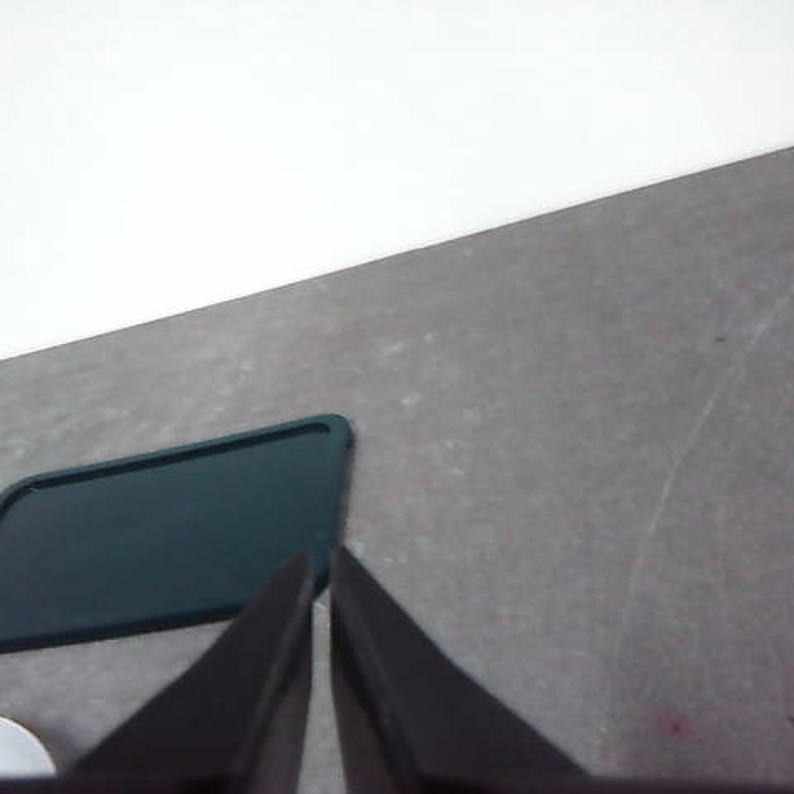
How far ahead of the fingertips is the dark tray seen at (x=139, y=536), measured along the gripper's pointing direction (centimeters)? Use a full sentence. For the fingertips to be even with the dark tray seen at (x=139, y=536), the arm must advance 28.2 cm.
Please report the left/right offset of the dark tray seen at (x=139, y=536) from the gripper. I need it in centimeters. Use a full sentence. Lining my fingers up with the dark tray seen at (x=139, y=536) takes a sideways move of 10.7 cm to the left.
